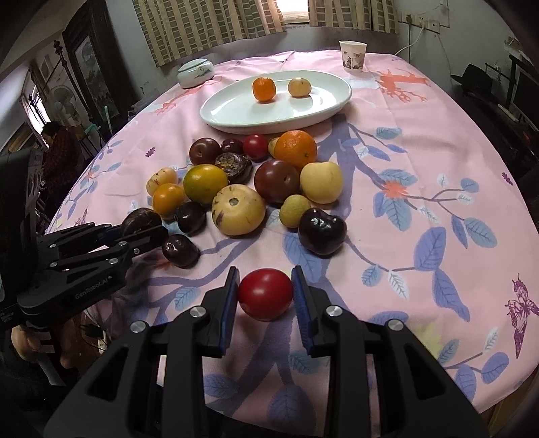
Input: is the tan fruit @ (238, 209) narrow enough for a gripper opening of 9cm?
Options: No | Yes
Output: Yes
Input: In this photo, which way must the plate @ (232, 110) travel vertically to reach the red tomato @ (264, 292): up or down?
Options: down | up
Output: down
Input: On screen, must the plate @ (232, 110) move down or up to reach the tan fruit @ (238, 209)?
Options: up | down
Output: down
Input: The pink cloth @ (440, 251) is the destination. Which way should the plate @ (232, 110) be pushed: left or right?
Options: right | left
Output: right
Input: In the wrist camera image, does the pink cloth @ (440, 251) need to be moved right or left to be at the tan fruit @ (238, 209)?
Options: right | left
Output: left
